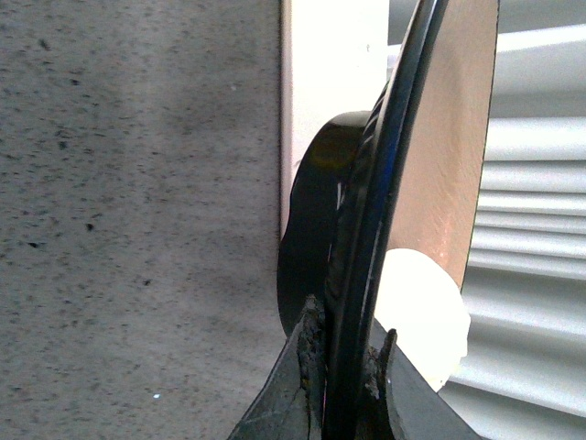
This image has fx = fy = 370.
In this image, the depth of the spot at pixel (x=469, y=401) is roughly 576mm.
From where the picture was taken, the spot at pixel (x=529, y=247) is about 483mm away.
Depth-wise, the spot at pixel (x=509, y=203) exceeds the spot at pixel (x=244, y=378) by 205mm.
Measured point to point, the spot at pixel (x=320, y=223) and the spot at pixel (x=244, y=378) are 205mm apart.
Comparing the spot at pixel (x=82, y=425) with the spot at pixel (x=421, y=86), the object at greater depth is the spot at pixel (x=82, y=425).
